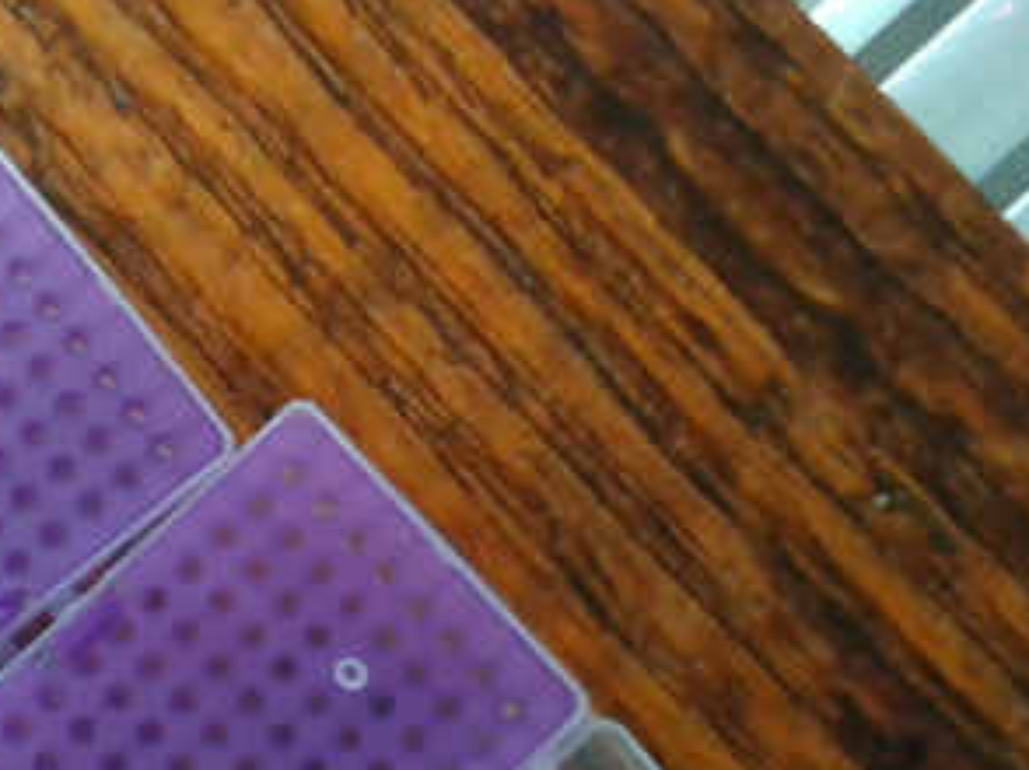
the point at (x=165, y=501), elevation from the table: 2 inches
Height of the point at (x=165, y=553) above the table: 2 inches
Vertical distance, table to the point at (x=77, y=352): 2 inches
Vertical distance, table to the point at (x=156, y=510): 2 inches
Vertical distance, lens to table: 13 inches
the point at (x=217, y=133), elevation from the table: 0 inches
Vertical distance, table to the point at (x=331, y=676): 2 inches
